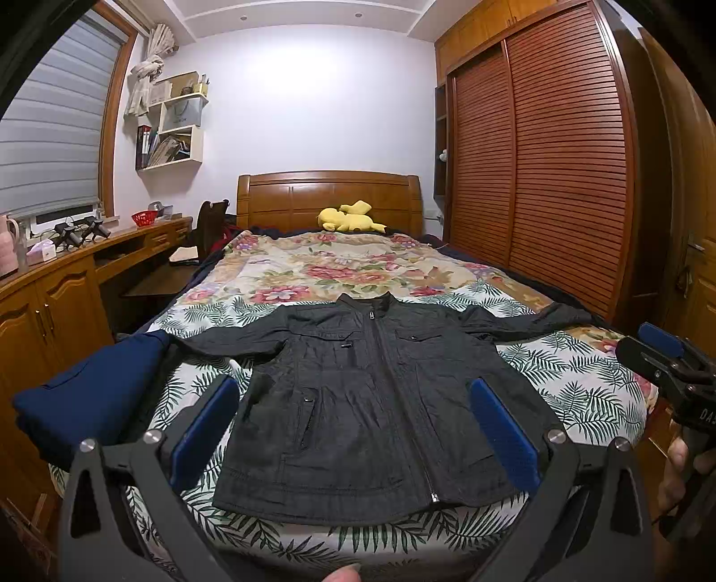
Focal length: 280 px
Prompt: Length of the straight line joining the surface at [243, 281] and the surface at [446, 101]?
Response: approximately 1.83 m

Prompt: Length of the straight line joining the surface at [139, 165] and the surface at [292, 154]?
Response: approximately 1.26 m

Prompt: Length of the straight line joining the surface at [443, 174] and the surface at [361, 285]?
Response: approximately 1.53 m

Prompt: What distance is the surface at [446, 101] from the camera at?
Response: approximately 1.55 m

